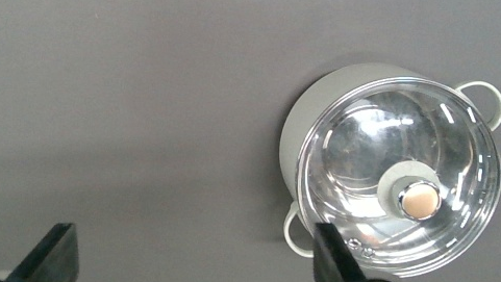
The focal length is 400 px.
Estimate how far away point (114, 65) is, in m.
0.580
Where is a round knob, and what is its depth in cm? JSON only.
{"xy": [421, 198], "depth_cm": 41.9}
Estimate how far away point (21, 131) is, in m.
0.598
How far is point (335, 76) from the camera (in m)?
0.535
